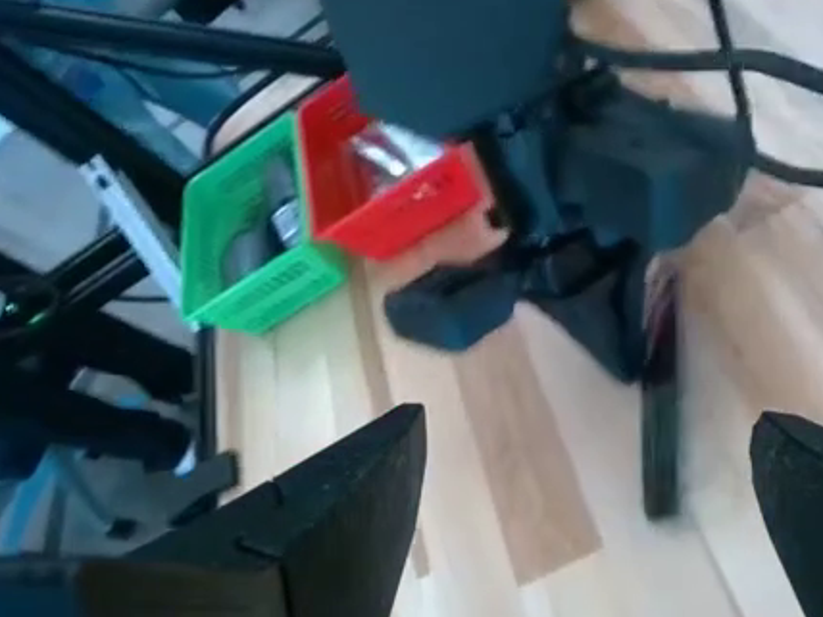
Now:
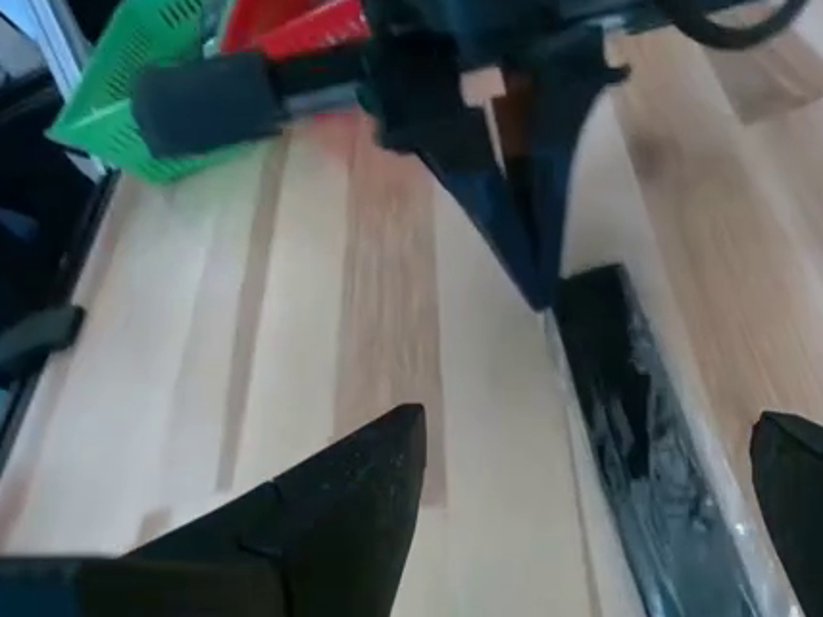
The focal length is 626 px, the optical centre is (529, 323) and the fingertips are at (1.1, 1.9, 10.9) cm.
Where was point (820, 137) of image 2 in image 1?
[795, 234]
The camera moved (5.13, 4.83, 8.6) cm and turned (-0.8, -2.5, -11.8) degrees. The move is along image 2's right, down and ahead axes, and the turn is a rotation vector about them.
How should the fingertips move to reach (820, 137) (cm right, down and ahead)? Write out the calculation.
Same point in image 1: (795, 234)
Lens distortion: small
With the camera's turn undone = (795, 234) rotated by (0.8, 2.5, 11.8) degrees = (842, 284)
Shift in y = 284 − 137 = 147 px
Pixels from centre = 284 − 323 = -39 px
Depth = (focal length × move down − pixels from centre × move ahead) / shift = (626 × 4.83 − (-39) × 8.6) / 147 = (3023.58 − (-335.4)) / 147 = 3358.98 / 147 = 22.9 cm
Right of the camera = (x − centre x) × depth / focal length = (820 − 529) × 22.9 / 626 = 10.6 cm
Down from the camera = (y − centre y) × depth / focal length = (137 − 323) × 22.9 / 626 = -6.8 cm
Offset = (right, down, depth) − fingertips = (10.6, -6.8, 22.9) − (1.1, 1.9, 10.9) = (9.5, -8.7, 12.0) cm
Between the fingers? no
